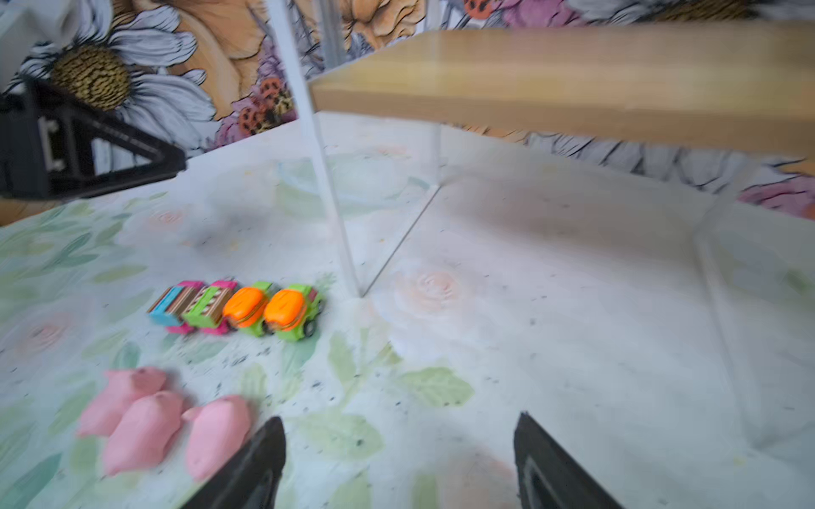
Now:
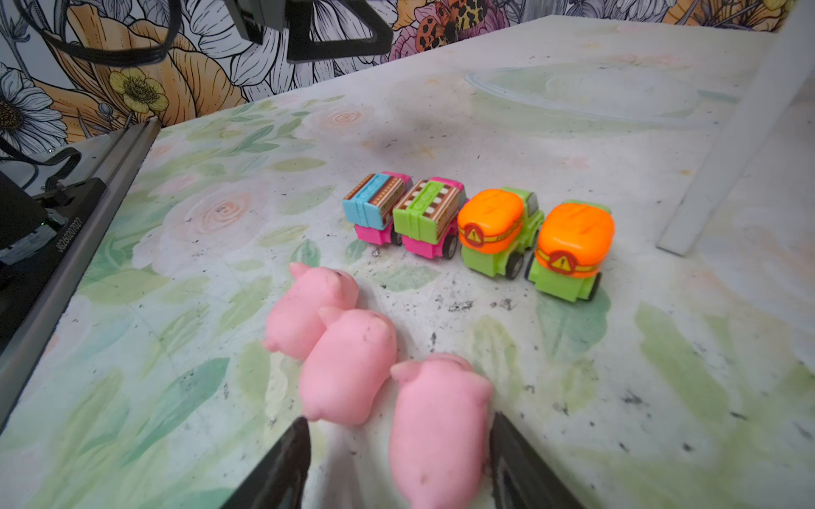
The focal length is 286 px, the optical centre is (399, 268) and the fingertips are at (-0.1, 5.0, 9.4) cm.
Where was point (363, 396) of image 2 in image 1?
[147, 449]
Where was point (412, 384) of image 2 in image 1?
[197, 419]
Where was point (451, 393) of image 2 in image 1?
[219, 415]
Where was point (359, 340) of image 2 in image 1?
[143, 417]
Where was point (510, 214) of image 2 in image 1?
[250, 303]
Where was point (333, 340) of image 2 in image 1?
[125, 423]
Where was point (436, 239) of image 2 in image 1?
[215, 325]
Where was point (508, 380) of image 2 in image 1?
[258, 396]
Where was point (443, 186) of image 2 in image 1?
[217, 289]
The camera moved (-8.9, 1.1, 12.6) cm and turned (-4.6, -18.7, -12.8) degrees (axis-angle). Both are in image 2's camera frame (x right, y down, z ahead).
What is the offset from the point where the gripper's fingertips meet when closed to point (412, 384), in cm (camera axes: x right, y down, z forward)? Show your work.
In image 1: (197, 419)
Lens distortion: small
Without the rotation = (197, 419) rotated by (4.6, 18.7, 12.8) degrees = (298, 340)
Disparity in x = 298 - 412 = -114 px
Pixels from centre = 298 - 399 = -101 px
Depth = (focal length * move right - pixels from centre * move ahead) / disparity = (286 * (-8.9) - (-101) * 12.6) / (-114) = (-2545.4 - (-1272.6)) / (-114) = -1272.8 / (-114) = 11.2 cm
Right of the camera ~ 0.5 cm
Down from the camera ~ 4.2 cm
From the fingertips = (right, down, depth) - fingertips = (0.5, 4.2, 11.2) - (-0.1, 5.0, 9.4) = (0.6, -0.8, 1.8) cm
Between the fingers? no
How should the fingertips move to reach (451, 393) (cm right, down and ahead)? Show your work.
In image 1: (219, 415)
Lens distortion: small
Without the rotation = (219, 415) rotated by (4.6, 18.7, 12.8) degrees = (313, 343)
Disparity in x = 313 - 451 = -138 px
Pixels from centre = 313 - 399 = -86 px
Depth = (focal length * move right - pixels from centre * move ahead) / disparity = (286 * (-8.9) - (-86) * 12.6) / (-138) = (-2545.4 - (-1083.6)) / (-138) = -1461.8 / (-138) = 10.6 cm
Right of the camera ~ 1.9 cm
Down from the camera ~ 4.3 cm
From the fingertips = (right, down, depth) - fingertips = (1.9, 4.3, 10.6) - (-0.1, 5.0, 9.4) = (2.0, -0.7, 1.2) cm
Between the fingers? maybe
